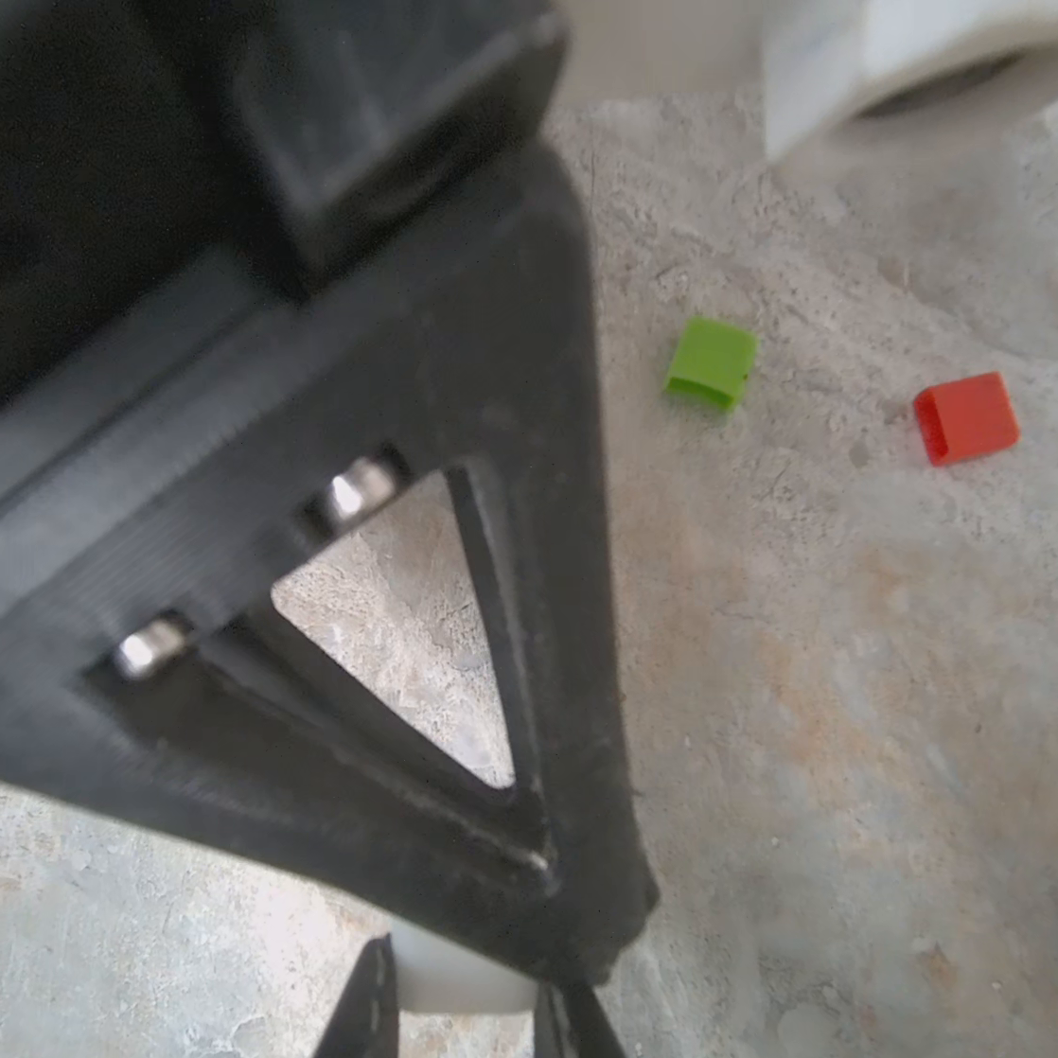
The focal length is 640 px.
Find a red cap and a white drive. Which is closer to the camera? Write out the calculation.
Red cap: at (966, 417), depth ≈ 15.1 cm
White drive: at (463, 973), depth ≈ 8.8 cm
Compare the depths: 8.8 < 15.1
Closer: white drive
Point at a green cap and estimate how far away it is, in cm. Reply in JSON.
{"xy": [714, 358], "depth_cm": 15.8}
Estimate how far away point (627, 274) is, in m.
0.173
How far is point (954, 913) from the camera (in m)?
0.144
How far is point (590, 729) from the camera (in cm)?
7.1
